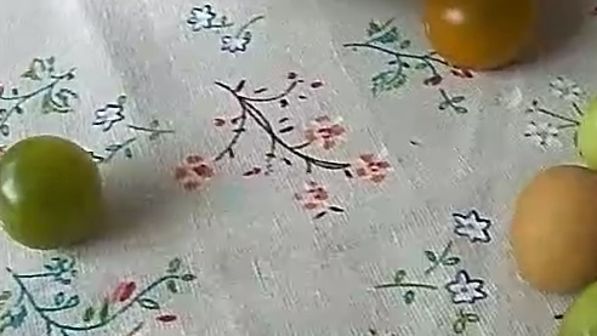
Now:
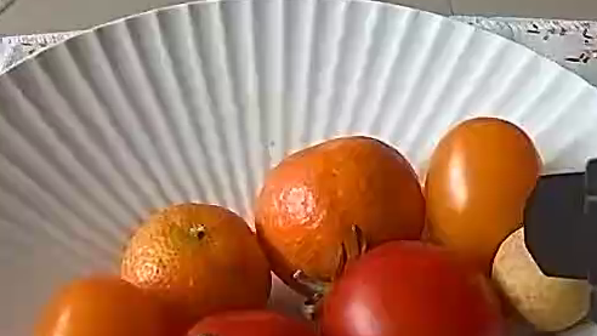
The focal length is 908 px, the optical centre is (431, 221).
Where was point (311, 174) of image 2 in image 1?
out of view
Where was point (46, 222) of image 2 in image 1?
out of view
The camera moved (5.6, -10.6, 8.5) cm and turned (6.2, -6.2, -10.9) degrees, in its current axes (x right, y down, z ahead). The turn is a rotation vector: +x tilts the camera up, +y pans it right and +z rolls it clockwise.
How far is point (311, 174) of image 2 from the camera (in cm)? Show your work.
In image 1: out of view, so can't triangulate
Depth by eye ≈ 20.4 cm
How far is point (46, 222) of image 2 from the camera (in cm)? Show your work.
In image 1: out of view, so can't triangulate
Depth by eye ≈ 21.0 cm
